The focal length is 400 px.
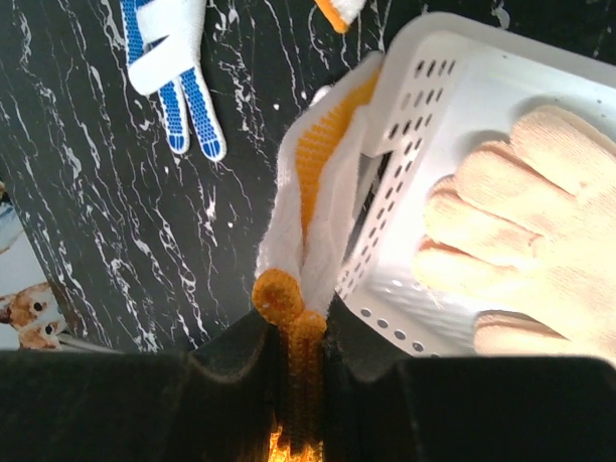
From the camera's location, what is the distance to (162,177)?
0.406 metres

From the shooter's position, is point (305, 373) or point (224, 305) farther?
point (224, 305)

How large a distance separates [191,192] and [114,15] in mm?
174

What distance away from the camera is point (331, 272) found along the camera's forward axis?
0.120 meters

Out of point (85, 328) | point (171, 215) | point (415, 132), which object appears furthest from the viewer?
point (85, 328)

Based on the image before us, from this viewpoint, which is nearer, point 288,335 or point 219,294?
point 288,335

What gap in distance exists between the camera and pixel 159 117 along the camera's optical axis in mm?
376

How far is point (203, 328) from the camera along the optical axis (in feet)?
1.531

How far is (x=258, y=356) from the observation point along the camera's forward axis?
76mm

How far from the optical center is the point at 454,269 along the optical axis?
248 millimetres

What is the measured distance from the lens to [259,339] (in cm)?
8.5

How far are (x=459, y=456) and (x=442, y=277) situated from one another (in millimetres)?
236

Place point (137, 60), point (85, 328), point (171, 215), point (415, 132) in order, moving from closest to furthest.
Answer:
point (415, 132) < point (137, 60) < point (171, 215) < point (85, 328)

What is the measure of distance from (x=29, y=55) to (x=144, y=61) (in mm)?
233

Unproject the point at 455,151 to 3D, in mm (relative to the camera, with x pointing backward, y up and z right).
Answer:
(-242, 49, 91)

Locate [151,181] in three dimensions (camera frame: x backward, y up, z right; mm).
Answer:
(-419, 52, -166)

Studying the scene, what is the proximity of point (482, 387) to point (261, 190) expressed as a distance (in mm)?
318

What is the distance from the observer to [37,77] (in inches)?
18.22

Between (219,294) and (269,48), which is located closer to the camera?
(269,48)

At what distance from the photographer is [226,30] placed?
0.302 metres

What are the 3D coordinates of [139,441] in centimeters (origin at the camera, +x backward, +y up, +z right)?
(-2.9, -1.6, -1.2)

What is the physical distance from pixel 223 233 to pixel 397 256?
17.6 centimetres

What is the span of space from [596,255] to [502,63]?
0.360ft
